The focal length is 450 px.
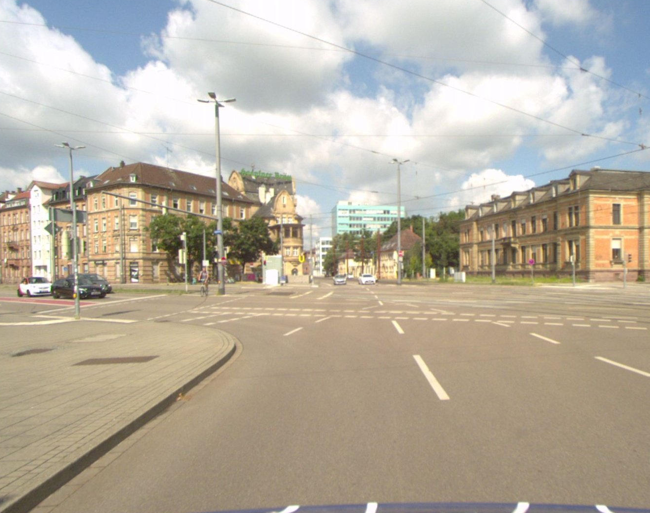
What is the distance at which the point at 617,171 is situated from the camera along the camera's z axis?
52.8 meters

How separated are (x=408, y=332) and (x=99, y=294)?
25.8 m

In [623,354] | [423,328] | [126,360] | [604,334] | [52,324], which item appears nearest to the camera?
[623,354]

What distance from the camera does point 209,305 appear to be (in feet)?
81.2

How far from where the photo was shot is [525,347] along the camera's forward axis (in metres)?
9.00

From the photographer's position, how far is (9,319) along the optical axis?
19963mm

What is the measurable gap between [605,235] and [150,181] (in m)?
65.1

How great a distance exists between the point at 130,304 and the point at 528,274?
178 feet

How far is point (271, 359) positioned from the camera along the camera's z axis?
359 inches

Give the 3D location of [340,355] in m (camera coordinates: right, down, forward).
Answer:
(0.38, 2.04, 9.04)

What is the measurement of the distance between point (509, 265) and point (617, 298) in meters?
47.4

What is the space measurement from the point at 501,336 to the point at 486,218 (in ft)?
229

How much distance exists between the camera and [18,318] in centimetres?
2036

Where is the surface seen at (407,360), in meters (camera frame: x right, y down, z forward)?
(1.60, 1.98, 8.22)

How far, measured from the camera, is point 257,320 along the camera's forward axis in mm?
16800

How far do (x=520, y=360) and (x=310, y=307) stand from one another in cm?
1458

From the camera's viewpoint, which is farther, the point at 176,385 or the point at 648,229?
the point at 648,229

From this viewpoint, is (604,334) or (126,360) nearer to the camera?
(126,360)

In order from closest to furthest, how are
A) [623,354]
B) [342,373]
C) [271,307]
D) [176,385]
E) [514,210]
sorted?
[176,385] → [342,373] → [623,354] → [271,307] → [514,210]

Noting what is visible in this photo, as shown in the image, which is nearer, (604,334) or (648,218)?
(604,334)

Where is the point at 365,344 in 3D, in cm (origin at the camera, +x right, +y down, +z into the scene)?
(103, 209, 1045)

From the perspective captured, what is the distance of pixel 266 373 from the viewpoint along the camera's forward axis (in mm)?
7767

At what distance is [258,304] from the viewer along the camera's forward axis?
24.0m
